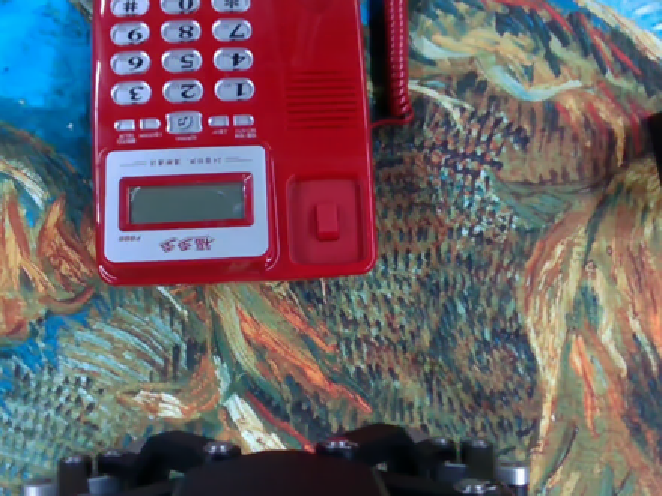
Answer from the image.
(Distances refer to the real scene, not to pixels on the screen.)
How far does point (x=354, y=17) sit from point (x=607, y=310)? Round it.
25 centimetres

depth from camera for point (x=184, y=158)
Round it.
39 centimetres

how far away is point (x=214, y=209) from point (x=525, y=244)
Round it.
21 centimetres

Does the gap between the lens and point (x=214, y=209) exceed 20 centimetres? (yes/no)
Yes

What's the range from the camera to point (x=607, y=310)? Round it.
46 centimetres

